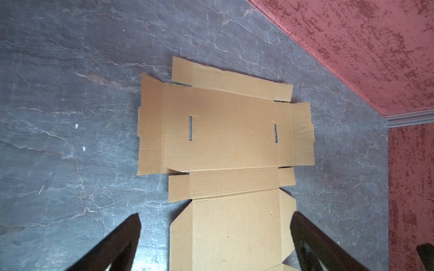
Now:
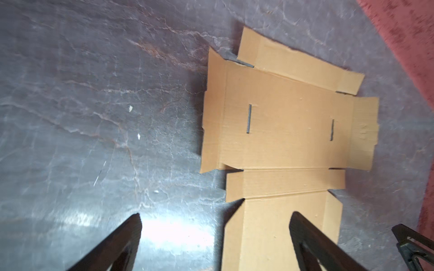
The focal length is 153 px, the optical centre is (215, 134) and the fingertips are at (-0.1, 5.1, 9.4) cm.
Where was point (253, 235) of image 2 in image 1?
[204, 235]
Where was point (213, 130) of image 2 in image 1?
[151, 138]
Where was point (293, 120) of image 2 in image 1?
[235, 127]
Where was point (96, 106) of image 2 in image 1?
[45, 125]
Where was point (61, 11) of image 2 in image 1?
[18, 56]
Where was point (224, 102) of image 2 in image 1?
[164, 115]
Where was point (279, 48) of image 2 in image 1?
[211, 70]
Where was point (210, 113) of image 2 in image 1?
[146, 123]
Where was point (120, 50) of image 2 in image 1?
[68, 81]
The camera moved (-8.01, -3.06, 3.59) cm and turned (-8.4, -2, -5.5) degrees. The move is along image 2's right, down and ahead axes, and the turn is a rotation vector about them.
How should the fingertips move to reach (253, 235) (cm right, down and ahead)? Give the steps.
Same point in image 1: (204, 235)
Lens distortion: small
With the camera's turn undone = (204, 235) rotated by (8.4, 2, 5.5) degrees = (202, 204)
Shift in x = 202 − 253 = -51 px
Pixels from centre = 202 − 215 = -13 px
Depth = (focal length × move right − pixels from centre × move ahead) / shift = (153 × (-8.01) − (-13) × 3.59) / (-51) = (-1225.53 − (-46.67)) / (-51) = -1178.86 / (-51) = 23.1 cm
Right of the camera ≈ 5.9 cm
Down from the camera ≈ 14.3 cm
Offset = (right, down, depth) − fingertips = (5.9, 14.3, 23.1) − (-0.1, 5.1, 9.4) = (6.0, 9.2, 13.7) cm
If I closed now, would that point be between the fingertips? no
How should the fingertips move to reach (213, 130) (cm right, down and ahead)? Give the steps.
Same point in image 1: (151, 138)
Lens distortion: small
With the camera's turn undone = (151, 138) rotated by (8.4, 2, 5.5) degrees = (158, 110)
Shift in x = 158 − 213 = -55 px
Pixels from centre = 158 − 215 = -57 px
Depth = (focal length × move right − pixels from centre × move ahead) / shift = (153 × (-8.01) − (-57) × 3.59) / (-55) = (-1225.53 − (-204.63)) / (-55) = -1020.9 / (-55) = 18.6 cm
Right of the camera = (x − centre x) × depth / focal length = (213 − 215) × 18.6 / 153 = -0.2 cm
Down from the camera = (y − centre y) × depth / focal length = (130 − 134) × 18.6 / 153 = -0.5 cm
Offset = (right, down, depth) − fingertips = (-0.2, -0.5, 18.6) − (-0.1, 5.1, 9.4) = (-0.1, -5.6, 9.2) cm
If I closed now, would that point be between the fingertips? no
